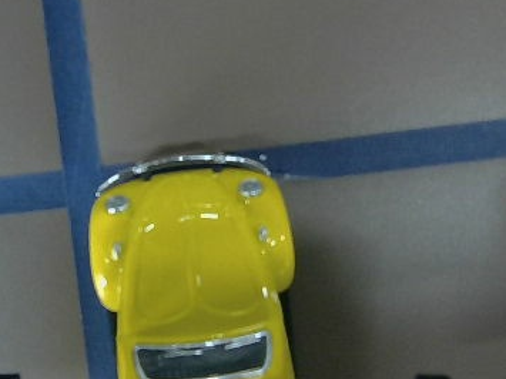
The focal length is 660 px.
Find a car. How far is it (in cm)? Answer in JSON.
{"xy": [191, 248], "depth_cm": 14.8}
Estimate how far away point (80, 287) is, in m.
0.178
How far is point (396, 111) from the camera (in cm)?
17.1
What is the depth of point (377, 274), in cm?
17.6
